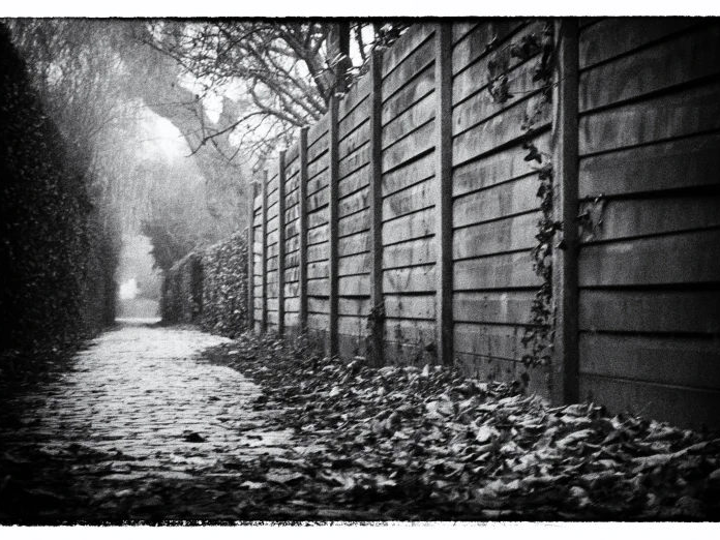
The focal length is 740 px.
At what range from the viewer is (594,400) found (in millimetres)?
3510

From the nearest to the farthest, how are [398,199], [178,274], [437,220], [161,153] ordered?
[437,220], [398,199], [161,153], [178,274]

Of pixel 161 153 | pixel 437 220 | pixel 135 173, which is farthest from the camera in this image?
pixel 161 153

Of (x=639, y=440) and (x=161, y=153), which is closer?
(x=639, y=440)

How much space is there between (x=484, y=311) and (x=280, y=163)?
22.5ft

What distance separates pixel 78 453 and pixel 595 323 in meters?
2.65

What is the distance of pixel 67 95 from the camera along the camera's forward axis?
7.87 m

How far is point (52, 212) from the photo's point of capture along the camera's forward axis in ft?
28.6

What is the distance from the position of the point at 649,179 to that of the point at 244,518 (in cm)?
214

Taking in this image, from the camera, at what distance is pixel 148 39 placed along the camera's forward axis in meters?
5.37

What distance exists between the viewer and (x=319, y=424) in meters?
4.66

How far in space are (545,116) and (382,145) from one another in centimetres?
272

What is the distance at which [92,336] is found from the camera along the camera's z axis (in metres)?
13.9

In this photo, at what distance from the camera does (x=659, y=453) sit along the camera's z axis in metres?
2.93

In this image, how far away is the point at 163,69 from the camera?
8.16 metres

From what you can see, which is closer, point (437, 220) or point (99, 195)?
point (437, 220)

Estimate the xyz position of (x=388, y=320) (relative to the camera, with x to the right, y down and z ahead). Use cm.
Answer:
(24, 42, 620)

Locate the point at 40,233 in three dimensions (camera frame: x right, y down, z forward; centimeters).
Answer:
(-338, -39, 791)

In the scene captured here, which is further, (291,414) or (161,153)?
(161,153)

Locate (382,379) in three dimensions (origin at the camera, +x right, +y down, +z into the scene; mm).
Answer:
(166, 814, 5545)

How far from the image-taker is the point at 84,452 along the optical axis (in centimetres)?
383

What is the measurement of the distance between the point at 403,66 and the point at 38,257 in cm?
450

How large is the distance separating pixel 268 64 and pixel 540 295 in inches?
369
